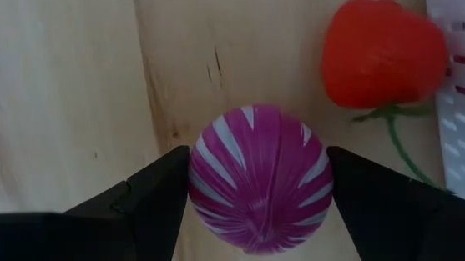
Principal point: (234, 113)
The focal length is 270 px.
Q1. How far is the purple ball from the closed-fingertip point along each camera axis (x right, y down, z forward)? Report x, y, z in centimetres, measured from the fingertips.
A1. (-0.2, 0.0, -2.4)

